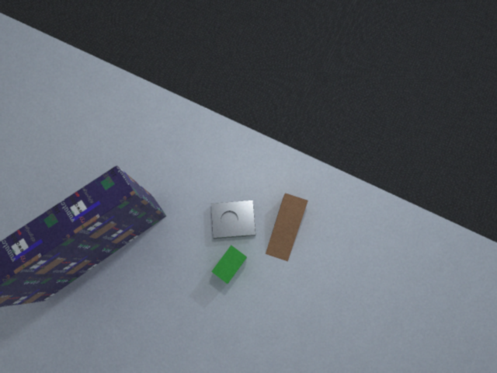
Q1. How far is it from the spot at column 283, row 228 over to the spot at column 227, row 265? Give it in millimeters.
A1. 116 mm

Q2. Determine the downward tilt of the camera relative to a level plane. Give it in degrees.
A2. 76 degrees

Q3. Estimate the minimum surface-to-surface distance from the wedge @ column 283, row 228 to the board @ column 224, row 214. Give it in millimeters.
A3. 26 mm

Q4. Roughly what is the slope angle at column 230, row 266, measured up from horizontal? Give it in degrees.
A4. 0 degrees

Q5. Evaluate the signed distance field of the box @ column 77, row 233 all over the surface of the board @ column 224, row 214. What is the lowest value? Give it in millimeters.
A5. 82 mm

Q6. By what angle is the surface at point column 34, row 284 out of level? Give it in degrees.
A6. 90 degrees

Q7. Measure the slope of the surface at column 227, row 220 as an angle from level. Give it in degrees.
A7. 0 degrees

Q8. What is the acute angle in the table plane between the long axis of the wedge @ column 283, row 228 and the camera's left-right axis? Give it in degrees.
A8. 72 degrees

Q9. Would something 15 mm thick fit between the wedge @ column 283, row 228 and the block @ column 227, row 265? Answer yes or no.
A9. Yes

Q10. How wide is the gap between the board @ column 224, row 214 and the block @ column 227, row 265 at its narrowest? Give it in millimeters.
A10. 16 mm

